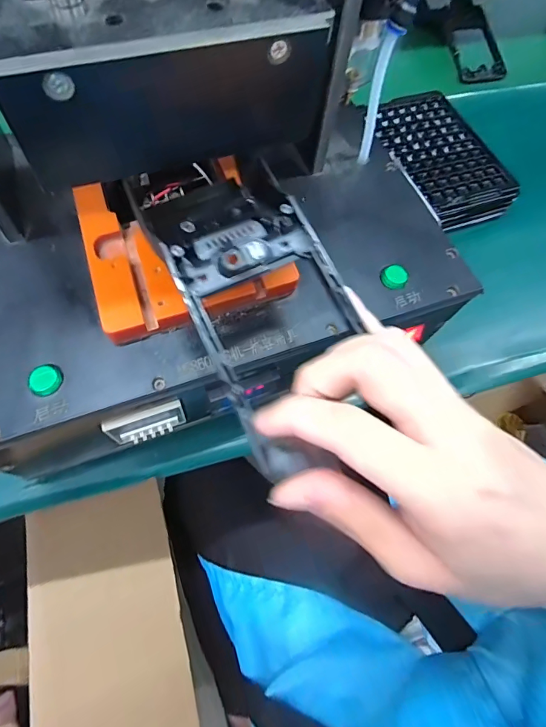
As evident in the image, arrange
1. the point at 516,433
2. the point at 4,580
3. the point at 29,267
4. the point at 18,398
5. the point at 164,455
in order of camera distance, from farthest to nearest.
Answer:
the point at 516,433, the point at 4,580, the point at 164,455, the point at 29,267, the point at 18,398

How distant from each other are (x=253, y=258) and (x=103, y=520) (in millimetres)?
571

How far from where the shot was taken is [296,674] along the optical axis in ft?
1.535

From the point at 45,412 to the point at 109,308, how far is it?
0.064 m

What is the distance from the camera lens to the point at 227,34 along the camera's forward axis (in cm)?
13.1

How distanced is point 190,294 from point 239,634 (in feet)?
1.585

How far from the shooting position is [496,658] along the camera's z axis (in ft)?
1.101

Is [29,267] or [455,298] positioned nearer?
[29,267]

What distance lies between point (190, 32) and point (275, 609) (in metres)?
0.527

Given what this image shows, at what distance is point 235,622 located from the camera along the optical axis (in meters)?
0.538

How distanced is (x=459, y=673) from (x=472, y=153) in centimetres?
45.1

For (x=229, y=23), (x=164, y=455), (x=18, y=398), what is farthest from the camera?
(x=164, y=455)

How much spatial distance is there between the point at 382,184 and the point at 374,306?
106 millimetres

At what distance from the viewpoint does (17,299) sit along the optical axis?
0.798 feet

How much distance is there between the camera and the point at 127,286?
0.235 metres

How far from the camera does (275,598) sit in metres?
0.502

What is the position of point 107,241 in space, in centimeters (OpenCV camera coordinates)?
(-10.5, -7.8, 24.9)

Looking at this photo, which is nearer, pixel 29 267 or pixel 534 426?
pixel 29 267

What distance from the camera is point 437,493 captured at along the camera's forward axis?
0.490 ft

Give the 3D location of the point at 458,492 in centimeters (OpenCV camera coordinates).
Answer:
(6.0, 4.0, 14.8)

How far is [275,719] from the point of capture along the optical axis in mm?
459

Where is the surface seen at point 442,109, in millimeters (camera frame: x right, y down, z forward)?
(193, -292, 448)

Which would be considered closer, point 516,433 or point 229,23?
point 229,23
